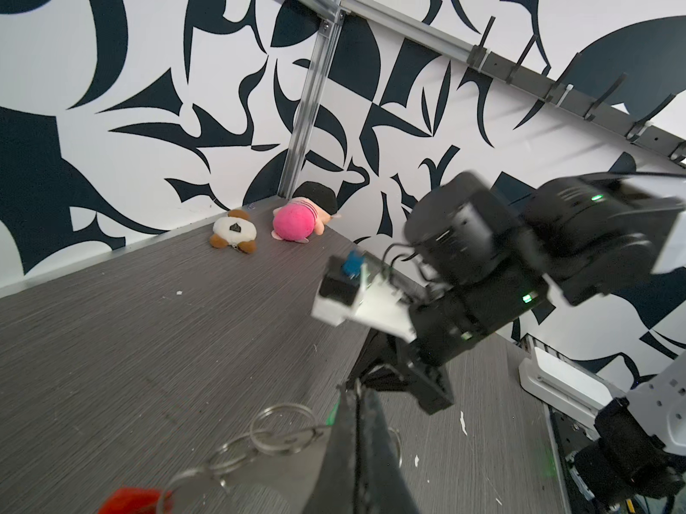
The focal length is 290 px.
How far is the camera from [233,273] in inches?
19.99

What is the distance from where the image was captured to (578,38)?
479 millimetres

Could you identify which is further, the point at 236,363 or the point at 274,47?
the point at 274,47

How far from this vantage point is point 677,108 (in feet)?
1.491

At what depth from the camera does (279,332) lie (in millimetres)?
446

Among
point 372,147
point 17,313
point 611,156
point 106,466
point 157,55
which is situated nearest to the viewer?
point 106,466

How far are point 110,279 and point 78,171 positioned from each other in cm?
13.6

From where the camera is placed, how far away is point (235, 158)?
62.0cm

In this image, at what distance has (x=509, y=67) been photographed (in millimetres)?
514

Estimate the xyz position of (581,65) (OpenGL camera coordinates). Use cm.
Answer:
(43.3, 32.5, -48.8)

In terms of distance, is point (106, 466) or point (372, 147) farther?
point (372, 147)

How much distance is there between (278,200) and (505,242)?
65.4 centimetres

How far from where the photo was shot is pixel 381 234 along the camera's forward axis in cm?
77.7

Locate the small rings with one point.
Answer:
(282, 427)

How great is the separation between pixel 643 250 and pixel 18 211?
0.596 metres

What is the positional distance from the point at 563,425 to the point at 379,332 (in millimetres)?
465

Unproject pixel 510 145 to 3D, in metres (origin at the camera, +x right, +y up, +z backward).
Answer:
(0.354, 0.219, -0.580)

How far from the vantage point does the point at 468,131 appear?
60.4 centimetres
